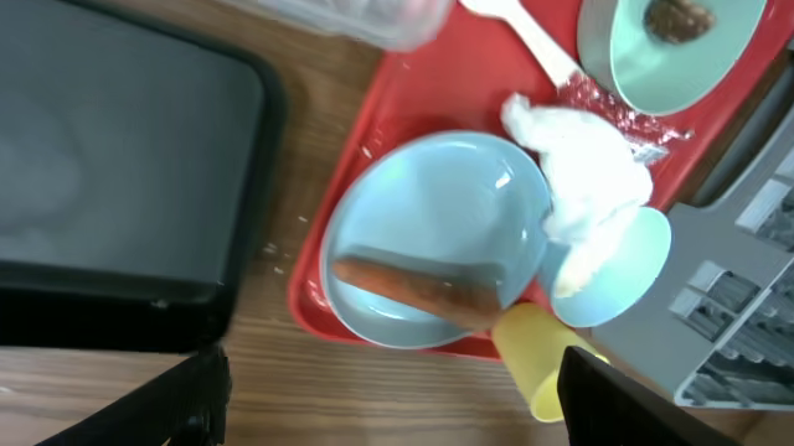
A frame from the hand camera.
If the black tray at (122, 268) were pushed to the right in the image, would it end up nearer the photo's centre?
Yes.

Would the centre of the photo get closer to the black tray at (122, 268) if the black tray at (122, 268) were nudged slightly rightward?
Yes.

